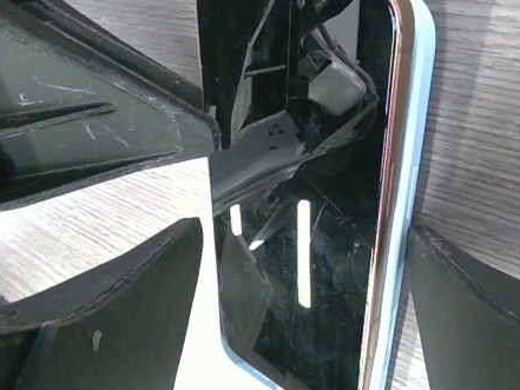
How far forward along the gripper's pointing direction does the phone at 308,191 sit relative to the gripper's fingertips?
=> 0.8 cm
